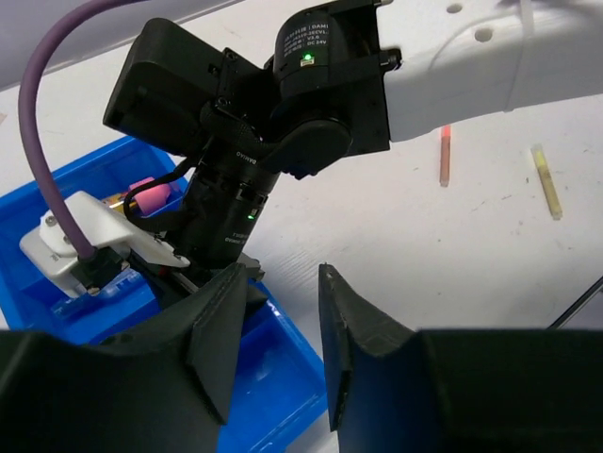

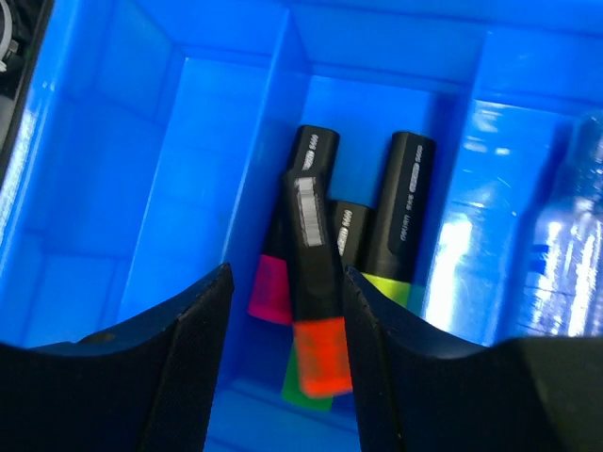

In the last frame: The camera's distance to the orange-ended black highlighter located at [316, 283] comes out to 17 cm.
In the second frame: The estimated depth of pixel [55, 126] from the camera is 16 cm.
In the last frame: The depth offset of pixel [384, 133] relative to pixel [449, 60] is 4 cm.
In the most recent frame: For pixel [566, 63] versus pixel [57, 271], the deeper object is pixel [57, 271].
